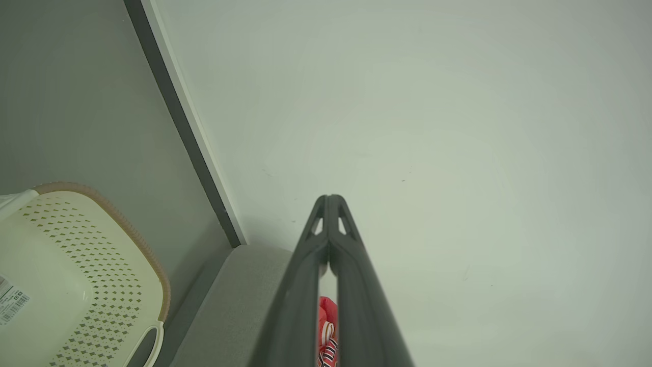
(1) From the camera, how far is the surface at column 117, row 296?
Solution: 40.6 cm
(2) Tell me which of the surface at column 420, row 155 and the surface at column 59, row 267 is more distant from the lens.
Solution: the surface at column 420, row 155
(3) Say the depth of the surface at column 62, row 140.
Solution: 39.0 cm
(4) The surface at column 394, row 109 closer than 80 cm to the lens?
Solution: yes
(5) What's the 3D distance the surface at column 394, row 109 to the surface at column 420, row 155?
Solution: 11.5 cm
